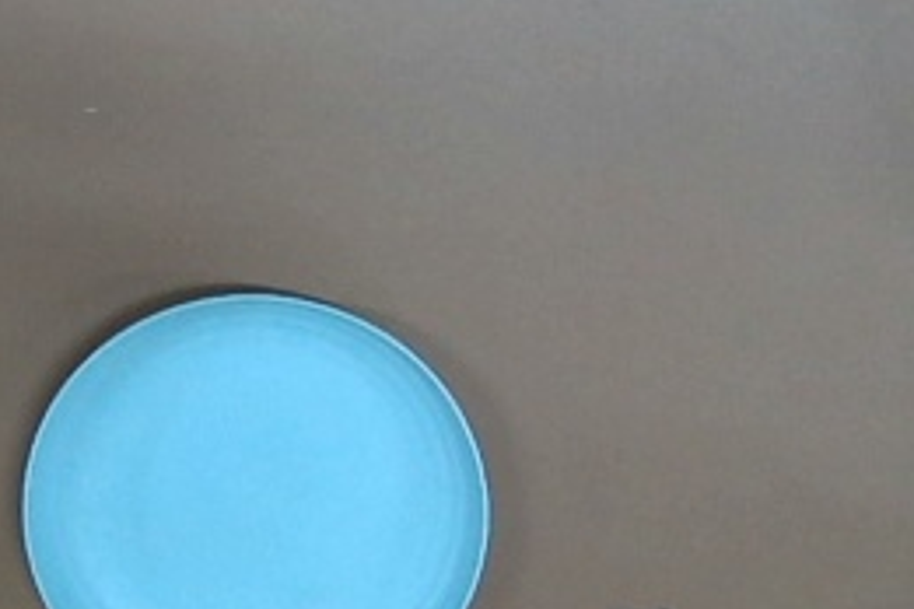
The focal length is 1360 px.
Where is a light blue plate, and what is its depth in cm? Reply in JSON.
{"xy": [253, 477], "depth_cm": 60.1}
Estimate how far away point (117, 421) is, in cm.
59.6
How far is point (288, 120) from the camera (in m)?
0.578
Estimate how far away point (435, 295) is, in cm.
58.9
